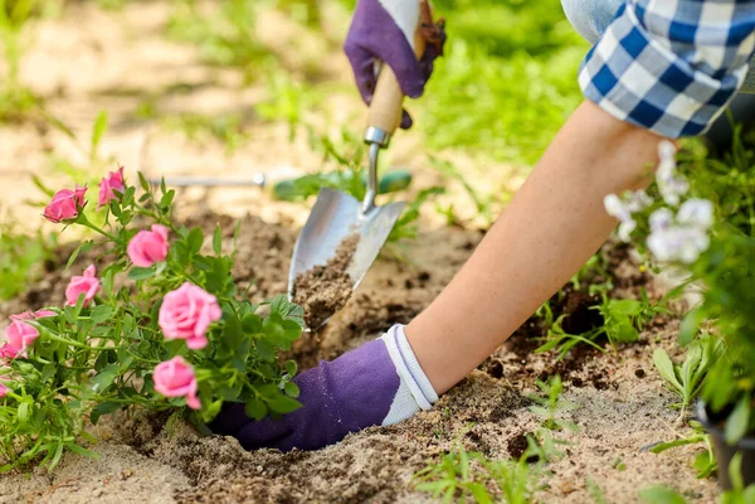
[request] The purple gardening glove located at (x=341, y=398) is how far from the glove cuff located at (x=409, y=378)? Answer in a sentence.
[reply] The distance separating the glove cuff located at (x=409, y=378) and the purple gardening glove located at (x=341, y=398) is roughly 5.6 centimetres.
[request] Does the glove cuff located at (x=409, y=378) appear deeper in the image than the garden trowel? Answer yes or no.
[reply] no
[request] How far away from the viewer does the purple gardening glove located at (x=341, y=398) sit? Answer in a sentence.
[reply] From the viewpoint of this photo, the purple gardening glove located at (x=341, y=398) is 105.7 centimetres away.
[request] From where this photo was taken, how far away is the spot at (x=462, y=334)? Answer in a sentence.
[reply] The depth at the spot at (x=462, y=334) is 102.7 centimetres.
